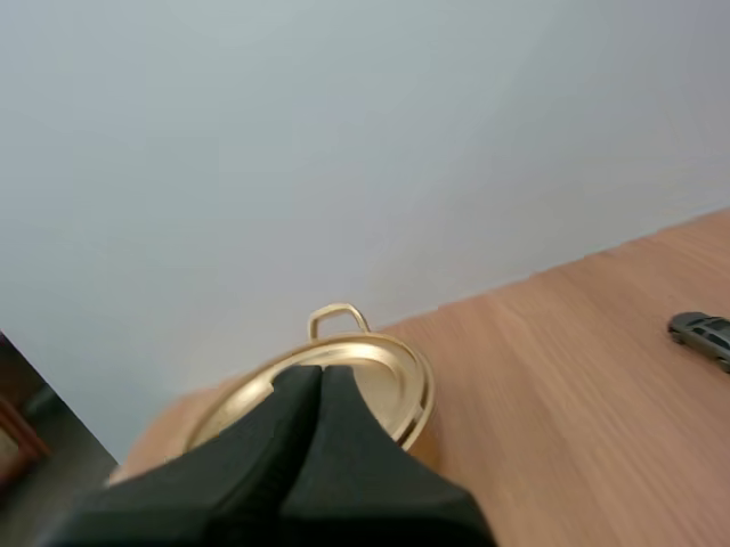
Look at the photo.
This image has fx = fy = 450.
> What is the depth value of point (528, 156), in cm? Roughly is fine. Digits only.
44
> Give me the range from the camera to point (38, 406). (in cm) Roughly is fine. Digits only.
270
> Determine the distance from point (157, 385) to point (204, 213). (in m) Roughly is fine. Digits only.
0.24
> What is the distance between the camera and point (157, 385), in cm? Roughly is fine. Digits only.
55
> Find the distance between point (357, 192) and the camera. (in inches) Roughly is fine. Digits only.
18
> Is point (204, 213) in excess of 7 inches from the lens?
Yes
